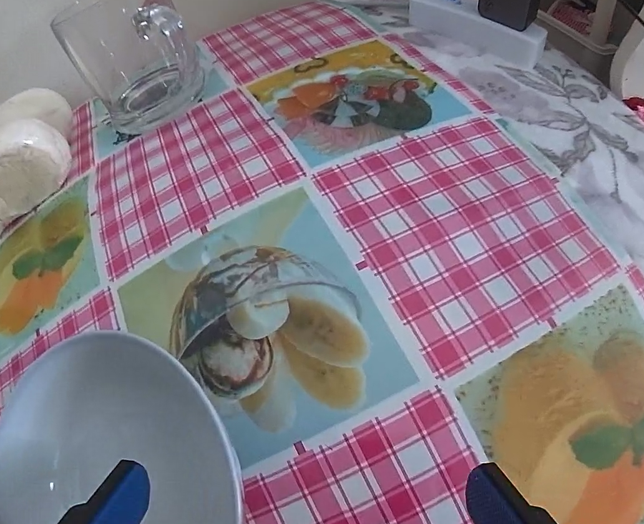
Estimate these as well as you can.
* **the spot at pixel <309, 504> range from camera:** 12.7 centimeters
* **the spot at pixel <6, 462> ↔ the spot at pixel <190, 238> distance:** 14.2 centimeters
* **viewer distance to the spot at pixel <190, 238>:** 19.6 centimeters
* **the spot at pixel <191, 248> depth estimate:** 19.3 centimeters
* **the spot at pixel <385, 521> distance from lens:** 12.0 centimeters
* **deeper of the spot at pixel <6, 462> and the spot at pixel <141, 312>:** the spot at pixel <141, 312>
